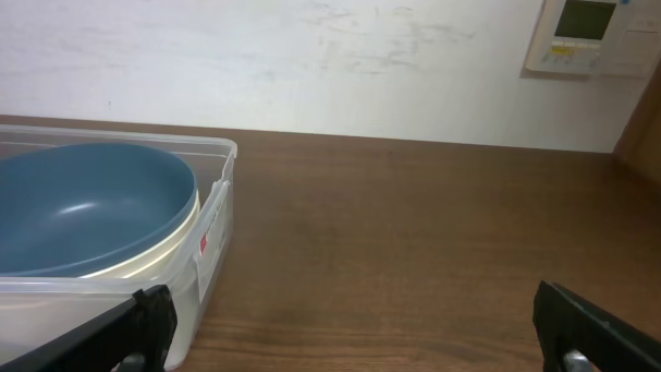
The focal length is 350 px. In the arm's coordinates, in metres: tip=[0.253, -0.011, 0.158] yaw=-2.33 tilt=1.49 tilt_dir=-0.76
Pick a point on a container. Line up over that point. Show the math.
Container: at (47, 304)
Spot straight below the gripper: below the image
Gap right in the image ≈ -0.157 m
Gap up in the image ≈ 0.066 m
Image right, in the arm's axes = (cos(yaw), sin(yaw)) = (cos(-2.33), sin(-2.33)) = (-0.688, -0.725)
Image up, in the arm's axes = (-sin(yaw), cos(yaw)) = (0.725, -0.688)
Move = gap right * image right + gap up * image up = -0.157 * (-0.688, -0.725) + 0.066 * (0.725, -0.688) = (0.156, 0.068) m
Goal = tip + move = (0.253, -0.011) + (0.156, 0.068) = (0.409, 0.057) m
Length of the move = sqrt(0.156^2 + 0.068^2) = 0.170 m
Lined up before the move (within 0.02 m)? 0.170 >= 0.02, so no
